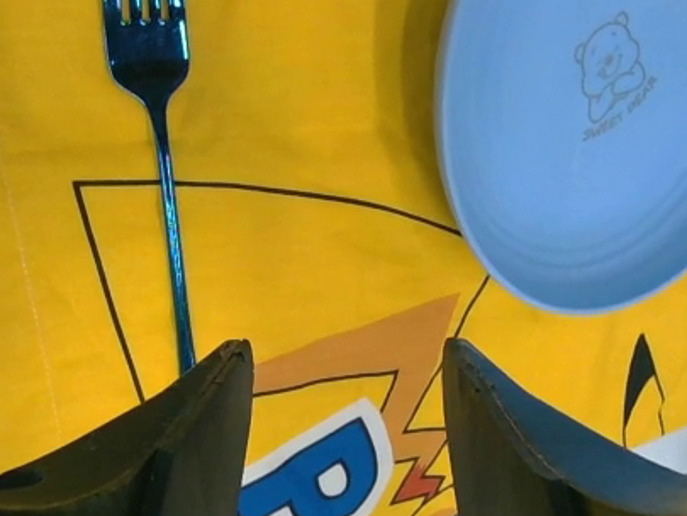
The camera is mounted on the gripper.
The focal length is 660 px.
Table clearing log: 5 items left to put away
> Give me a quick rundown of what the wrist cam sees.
A shiny fork lies on the left and a light blue dish with a bear print sits at the upper right. Both are on a yellow cloth with a bold cartoon-style print. Two dark gripper fingers reach in from the bottom, with nothing between them but the cloth.
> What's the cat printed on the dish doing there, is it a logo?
The print is a bear rather than a cat, with lettering beside it.
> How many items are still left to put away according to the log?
5 items
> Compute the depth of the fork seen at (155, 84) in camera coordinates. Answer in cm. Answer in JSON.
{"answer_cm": 19.8}
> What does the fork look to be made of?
Shiny metal
